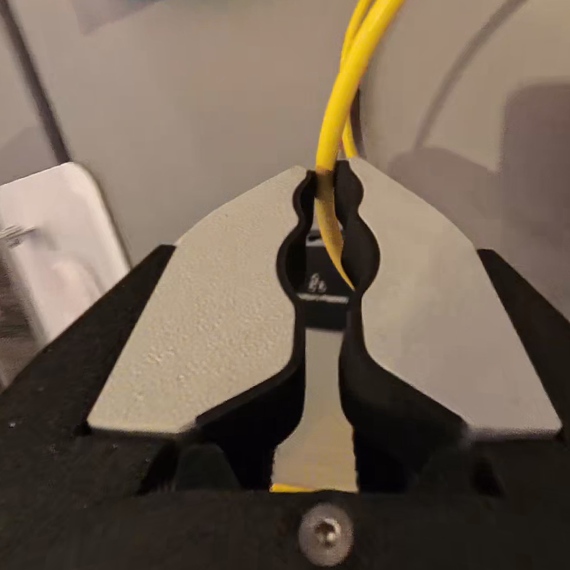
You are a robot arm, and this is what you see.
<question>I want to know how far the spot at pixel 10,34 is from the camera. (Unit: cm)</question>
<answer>37.2 centimeters</answer>
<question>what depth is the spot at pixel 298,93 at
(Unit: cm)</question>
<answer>25.6 centimeters</answer>
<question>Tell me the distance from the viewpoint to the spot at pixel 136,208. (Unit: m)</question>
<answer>0.376 meters</answer>
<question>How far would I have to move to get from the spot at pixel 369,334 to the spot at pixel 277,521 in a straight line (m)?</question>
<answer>0.031 meters</answer>
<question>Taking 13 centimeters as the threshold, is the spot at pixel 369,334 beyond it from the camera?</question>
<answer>no</answer>
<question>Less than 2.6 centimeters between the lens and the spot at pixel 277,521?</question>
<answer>no</answer>
